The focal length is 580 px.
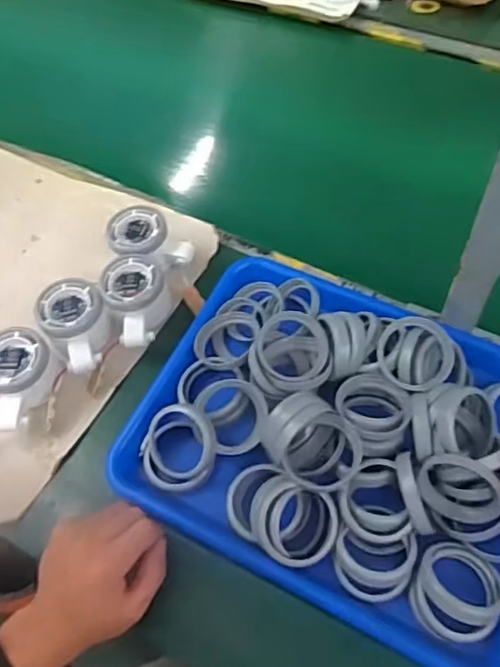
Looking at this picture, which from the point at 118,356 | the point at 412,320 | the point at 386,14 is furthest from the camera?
the point at 386,14

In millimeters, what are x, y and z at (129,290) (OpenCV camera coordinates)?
(-107, -39, 520)

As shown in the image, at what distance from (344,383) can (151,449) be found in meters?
0.165

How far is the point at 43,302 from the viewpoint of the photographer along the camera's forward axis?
1.681ft

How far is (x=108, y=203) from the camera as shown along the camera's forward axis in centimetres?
62.3

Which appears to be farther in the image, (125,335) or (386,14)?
(386,14)

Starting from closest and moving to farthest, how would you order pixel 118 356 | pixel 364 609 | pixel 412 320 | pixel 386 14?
pixel 364 609 → pixel 412 320 → pixel 118 356 → pixel 386 14

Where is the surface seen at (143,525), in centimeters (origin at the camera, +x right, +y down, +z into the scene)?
(-7.6, 13.6, 42.6)

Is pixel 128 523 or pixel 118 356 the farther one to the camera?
pixel 118 356

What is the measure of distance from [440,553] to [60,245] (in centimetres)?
45.7

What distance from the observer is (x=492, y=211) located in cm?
37.4

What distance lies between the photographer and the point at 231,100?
4.487 ft

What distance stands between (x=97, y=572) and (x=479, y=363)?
337mm

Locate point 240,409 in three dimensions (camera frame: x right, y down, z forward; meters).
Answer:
(-0.007, 0.063, 0.492)

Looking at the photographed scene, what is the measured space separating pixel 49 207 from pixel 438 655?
0.545 meters

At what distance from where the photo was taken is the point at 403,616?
0.413 meters

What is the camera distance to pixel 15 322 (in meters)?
0.577

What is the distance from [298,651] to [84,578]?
0.158 meters

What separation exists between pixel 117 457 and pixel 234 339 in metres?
0.143

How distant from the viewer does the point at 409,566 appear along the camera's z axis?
416 mm

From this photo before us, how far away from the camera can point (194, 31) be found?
3.999ft

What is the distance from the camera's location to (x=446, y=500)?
0.431m

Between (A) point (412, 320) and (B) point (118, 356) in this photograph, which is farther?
(B) point (118, 356)
